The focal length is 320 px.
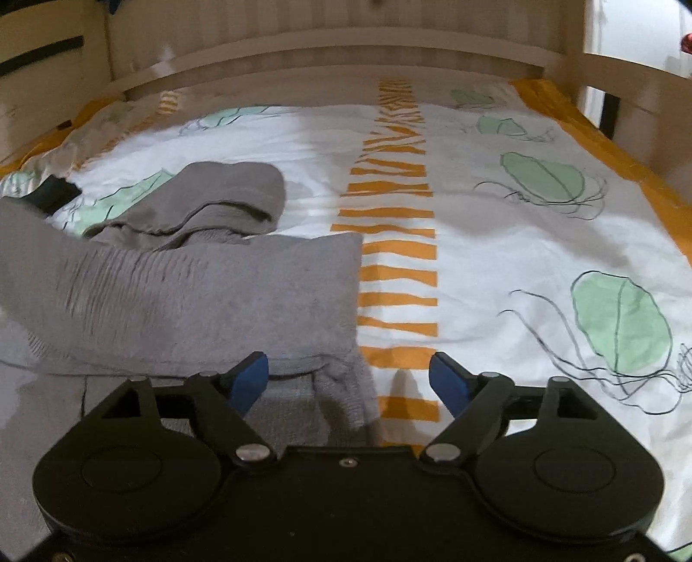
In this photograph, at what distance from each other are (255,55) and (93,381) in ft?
3.781

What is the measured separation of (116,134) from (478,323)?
1148mm

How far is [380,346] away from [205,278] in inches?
5.71

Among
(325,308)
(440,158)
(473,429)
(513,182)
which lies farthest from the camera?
(440,158)

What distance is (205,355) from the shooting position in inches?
7.27

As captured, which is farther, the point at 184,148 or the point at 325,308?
the point at 184,148

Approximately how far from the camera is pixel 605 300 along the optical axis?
204mm

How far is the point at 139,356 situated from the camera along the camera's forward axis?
18.3cm

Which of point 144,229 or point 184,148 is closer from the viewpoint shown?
point 144,229

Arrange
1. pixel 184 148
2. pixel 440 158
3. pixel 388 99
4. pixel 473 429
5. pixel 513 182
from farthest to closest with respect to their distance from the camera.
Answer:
1. pixel 388 99
2. pixel 184 148
3. pixel 440 158
4. pixel 513 182
5. pixel 473 429

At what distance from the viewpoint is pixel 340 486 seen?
49 millimetres

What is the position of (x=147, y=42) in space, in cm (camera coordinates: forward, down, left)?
(84.2, -100.2, 84.3)

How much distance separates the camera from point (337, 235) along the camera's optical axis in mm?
282

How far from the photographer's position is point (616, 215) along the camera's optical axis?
0.293m

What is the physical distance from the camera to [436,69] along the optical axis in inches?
32.79

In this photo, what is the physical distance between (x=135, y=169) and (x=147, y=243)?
0.388 m

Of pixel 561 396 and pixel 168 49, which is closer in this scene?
pixel 561 396

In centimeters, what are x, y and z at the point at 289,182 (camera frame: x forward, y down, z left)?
(39.3, -13.0, 7.9)

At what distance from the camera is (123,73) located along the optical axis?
3.022 feet

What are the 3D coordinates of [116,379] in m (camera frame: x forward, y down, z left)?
(0.168, 0.064, 0.157)

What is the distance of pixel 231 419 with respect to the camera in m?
0.067

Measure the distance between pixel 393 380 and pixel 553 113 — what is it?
82.8 cm

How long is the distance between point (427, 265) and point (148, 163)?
1.968ft
